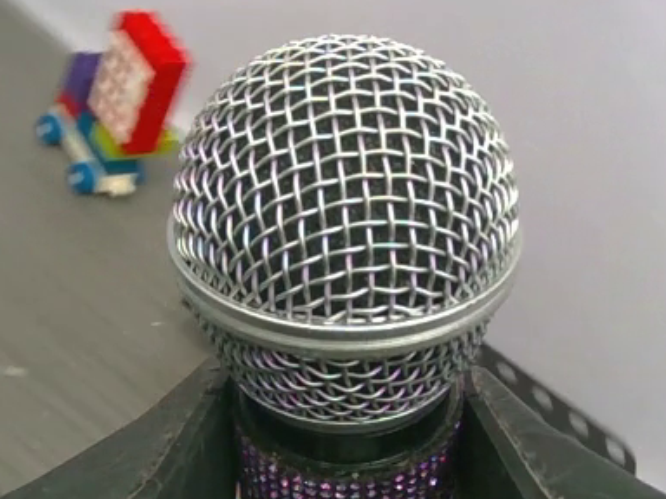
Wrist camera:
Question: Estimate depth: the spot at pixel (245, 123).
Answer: The camera is 9.8 cm from the spot at pixel (245, 123).

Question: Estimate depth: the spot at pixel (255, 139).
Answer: The camera is 9.6 cm from the spot at pixel (255, 139).

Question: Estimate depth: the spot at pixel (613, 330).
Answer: The camera is 69.5 cm from the spot at pixel (613, 330).

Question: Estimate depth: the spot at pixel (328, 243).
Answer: The camera is 9.1 cm from the spot at pixel (328, 243).

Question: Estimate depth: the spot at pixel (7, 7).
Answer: The camera is 81.4 cm from the spot at pixel (7, 7).

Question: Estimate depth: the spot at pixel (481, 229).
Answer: The camera is 9.7 cm from the spot at pixel (481, 229).

